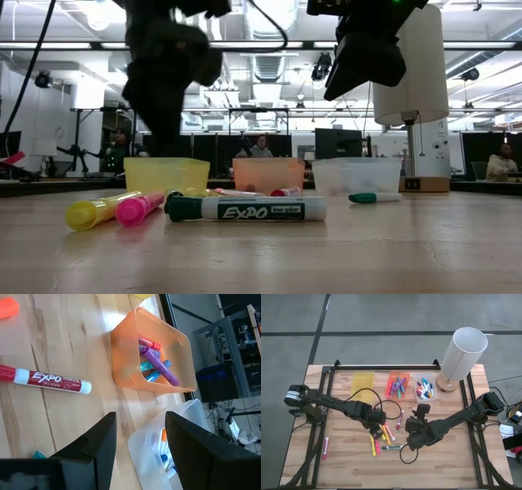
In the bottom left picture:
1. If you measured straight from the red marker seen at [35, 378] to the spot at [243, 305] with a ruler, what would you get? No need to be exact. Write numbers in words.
Four hundred thirty-three centimetres
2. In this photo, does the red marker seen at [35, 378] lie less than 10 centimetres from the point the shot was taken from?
No
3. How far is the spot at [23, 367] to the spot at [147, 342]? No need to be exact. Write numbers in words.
Twenty-four centimetres
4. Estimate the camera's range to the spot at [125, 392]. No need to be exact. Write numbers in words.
Thirty-two centimetres
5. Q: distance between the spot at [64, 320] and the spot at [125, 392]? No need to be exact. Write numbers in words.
Fifteen centimetres
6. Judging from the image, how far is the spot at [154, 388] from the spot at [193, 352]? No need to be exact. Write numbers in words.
Two hundred fifty-seven centimetres
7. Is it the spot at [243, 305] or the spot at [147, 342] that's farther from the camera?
The spot at [243, 305]
